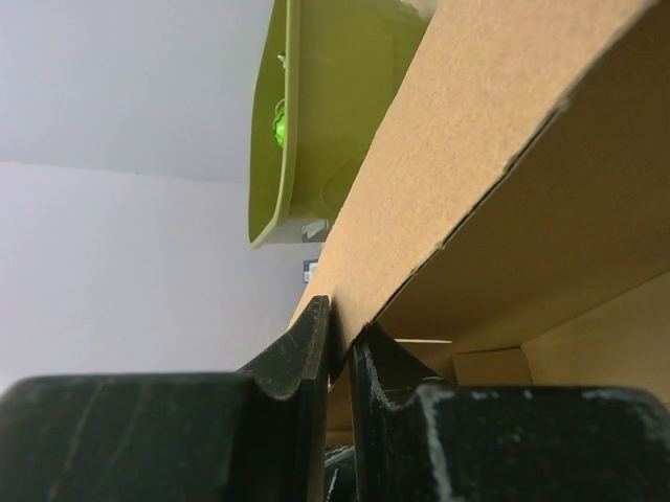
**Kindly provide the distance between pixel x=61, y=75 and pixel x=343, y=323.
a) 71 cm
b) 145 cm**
a

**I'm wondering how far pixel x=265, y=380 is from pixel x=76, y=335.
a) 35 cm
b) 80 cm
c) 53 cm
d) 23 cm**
b

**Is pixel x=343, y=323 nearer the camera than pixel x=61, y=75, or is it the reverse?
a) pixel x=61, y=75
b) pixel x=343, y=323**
b

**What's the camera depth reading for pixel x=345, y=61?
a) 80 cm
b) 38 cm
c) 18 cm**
b

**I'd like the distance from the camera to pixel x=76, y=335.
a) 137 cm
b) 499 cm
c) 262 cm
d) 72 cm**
d

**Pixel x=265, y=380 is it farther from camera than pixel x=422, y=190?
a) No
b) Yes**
a

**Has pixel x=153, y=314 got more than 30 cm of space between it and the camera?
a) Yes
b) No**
a

